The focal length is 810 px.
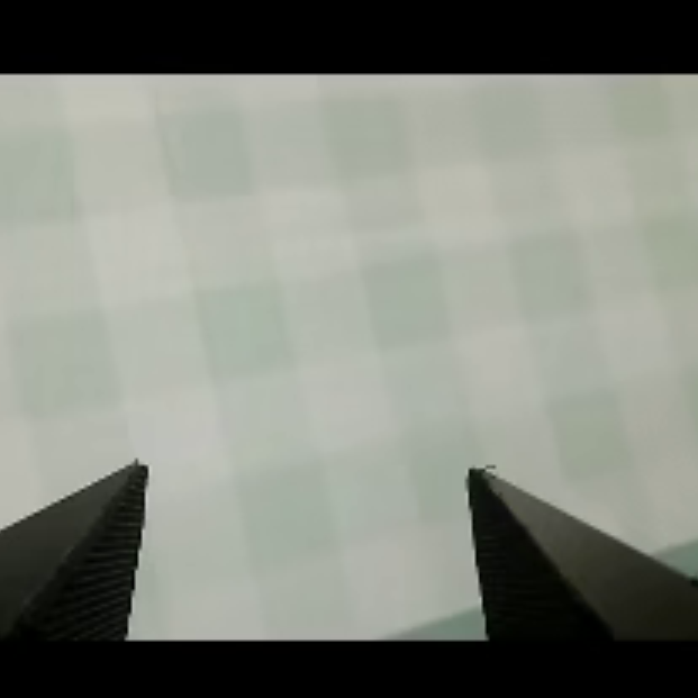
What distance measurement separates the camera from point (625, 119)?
0.433 metres

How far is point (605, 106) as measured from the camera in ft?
1.413

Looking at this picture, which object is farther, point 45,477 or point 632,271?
point 632,271

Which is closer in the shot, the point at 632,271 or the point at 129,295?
the point at 129,295

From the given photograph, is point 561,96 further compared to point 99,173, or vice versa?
point 561,96

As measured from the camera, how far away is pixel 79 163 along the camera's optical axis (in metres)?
0.344

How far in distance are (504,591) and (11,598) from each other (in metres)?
0.060

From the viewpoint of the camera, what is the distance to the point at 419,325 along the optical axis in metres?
0.379

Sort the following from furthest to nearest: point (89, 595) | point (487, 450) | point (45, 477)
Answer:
point (487, 450)
point (45, 477)
point (89, 595)

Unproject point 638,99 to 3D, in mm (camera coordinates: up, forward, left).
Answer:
(132, 438, -153)

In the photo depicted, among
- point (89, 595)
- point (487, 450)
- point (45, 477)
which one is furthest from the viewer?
point (487, 450)

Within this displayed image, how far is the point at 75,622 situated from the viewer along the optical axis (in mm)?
89

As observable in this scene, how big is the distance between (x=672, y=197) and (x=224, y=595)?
30.4cm

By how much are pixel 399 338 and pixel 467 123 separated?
11.6 cm

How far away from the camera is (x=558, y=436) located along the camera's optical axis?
0.391 m

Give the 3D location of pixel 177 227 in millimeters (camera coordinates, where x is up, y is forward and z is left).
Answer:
(53, 353, 75)

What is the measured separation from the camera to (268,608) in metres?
0.336

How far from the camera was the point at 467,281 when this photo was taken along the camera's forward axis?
391 millimetres

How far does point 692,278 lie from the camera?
1.411 feet

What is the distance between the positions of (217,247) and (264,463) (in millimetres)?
97

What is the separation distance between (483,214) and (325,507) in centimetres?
16.2

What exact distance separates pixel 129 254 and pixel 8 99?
0.082m

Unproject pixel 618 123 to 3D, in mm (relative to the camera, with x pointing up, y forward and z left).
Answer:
(118, 431, -141)
